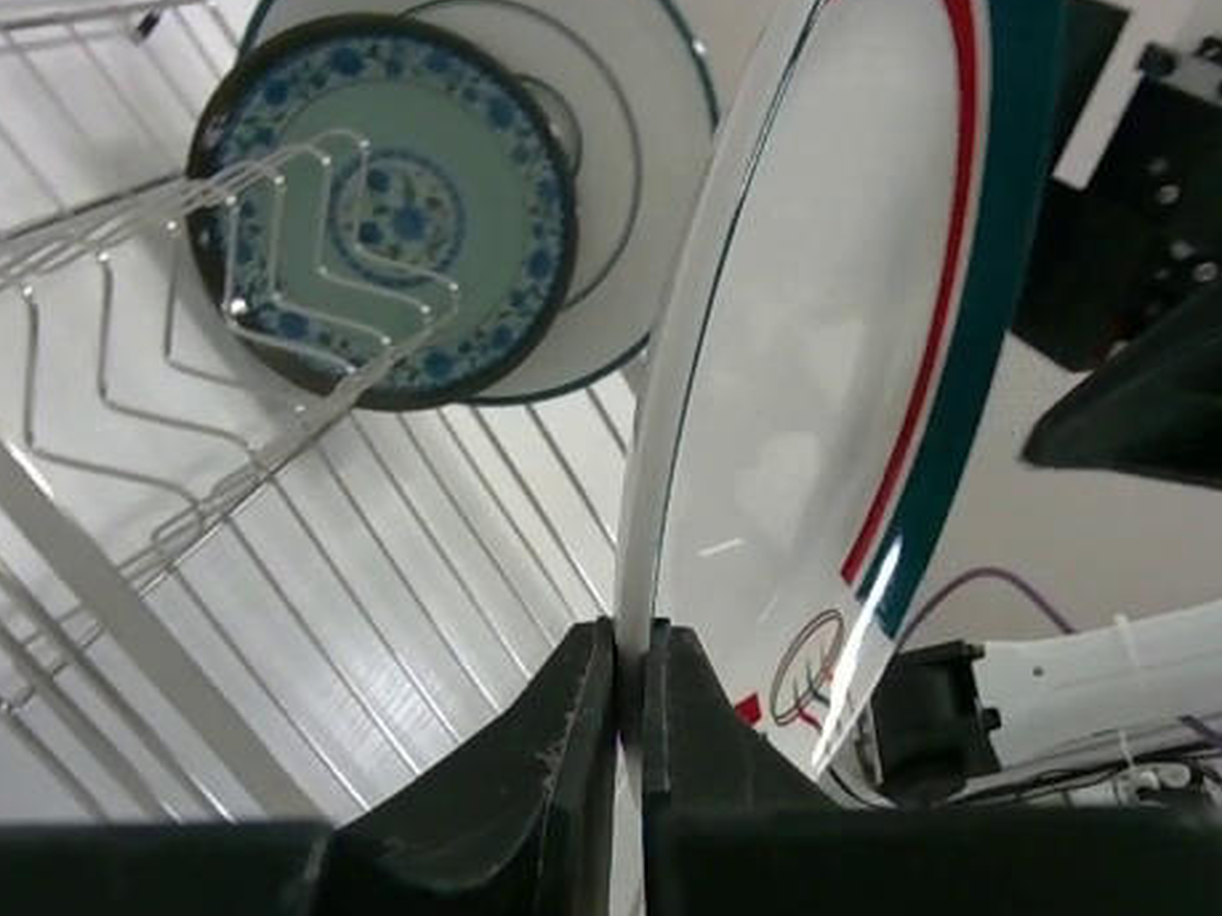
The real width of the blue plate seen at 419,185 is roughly 14.7cm.
